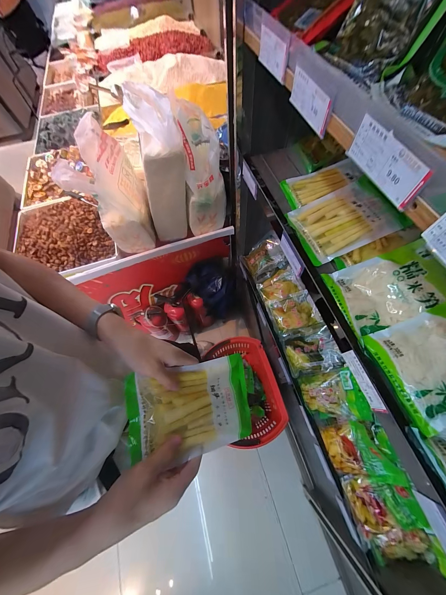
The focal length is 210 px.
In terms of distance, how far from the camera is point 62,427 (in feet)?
0.89

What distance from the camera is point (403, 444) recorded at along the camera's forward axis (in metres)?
0.30

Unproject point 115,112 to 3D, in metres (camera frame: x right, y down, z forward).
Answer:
(-0.587, -1.015, 1.152)

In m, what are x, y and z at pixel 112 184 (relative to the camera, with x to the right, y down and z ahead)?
(-0.324, -0.330, 0.617)

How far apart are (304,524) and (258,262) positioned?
1.58 meters

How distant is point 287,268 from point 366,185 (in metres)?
0.48

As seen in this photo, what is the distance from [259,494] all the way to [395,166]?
200.4 cm

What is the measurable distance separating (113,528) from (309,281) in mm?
456

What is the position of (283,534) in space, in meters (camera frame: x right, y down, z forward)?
(0.361, 1.409, 1.251)

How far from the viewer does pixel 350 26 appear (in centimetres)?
28.7

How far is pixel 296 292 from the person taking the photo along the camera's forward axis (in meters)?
0.86

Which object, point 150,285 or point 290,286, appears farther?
point 150,285

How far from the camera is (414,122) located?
226mm

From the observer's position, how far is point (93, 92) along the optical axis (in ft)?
4.82

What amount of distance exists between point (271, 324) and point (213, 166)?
60.4 centimetres

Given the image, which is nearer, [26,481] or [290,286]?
[26,481]

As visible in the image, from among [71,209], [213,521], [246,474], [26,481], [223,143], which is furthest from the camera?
[246,474]

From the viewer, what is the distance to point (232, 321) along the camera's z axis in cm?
156.0

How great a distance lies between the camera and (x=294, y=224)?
473 mm

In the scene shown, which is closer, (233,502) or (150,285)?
(150,285)

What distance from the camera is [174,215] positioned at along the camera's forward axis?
777mm

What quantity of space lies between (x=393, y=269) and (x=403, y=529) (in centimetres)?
70.5

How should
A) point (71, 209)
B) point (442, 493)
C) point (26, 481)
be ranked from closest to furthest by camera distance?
point (26, 481) → point (442, 493) → point (71, 209)
